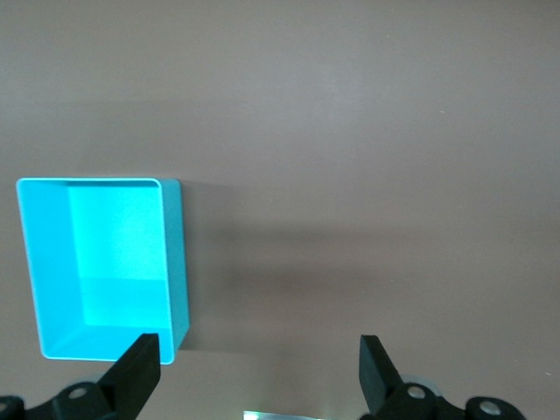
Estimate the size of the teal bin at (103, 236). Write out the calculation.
Physical size ≈ 33.4 cm
Edge pixels: (98, 179), (109, 360)
Apparent size = √((109 - 98)² + (360 - 179)²) = 181 px
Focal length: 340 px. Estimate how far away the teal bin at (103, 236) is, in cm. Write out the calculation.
Distance = focal length · physical size / apparent size = 340 · 33.4 / 181 = 62.7 cm
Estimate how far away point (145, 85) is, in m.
0.599
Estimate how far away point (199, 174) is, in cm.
62.1
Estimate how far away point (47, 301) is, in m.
0.603
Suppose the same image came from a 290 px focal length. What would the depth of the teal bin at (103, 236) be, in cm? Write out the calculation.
Distance = focal length · physical size / apparent size = 290 · 33.4 / 181 = 53.5 cm
